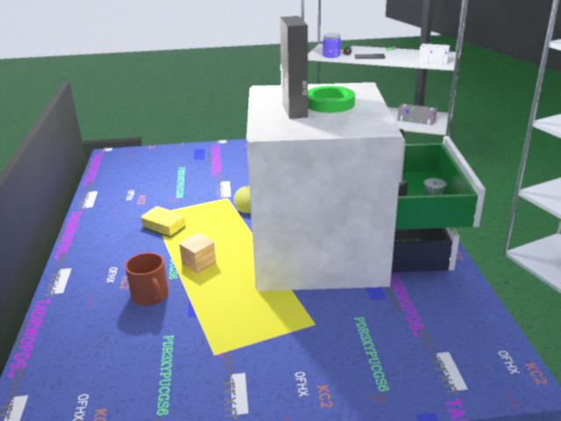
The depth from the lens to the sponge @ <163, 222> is 1.47 meters.
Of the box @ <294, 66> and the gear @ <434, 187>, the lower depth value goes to the box.
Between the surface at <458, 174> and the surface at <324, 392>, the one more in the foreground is the surface at <324, 392>.
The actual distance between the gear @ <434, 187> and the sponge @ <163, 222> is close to 0.67 meters.
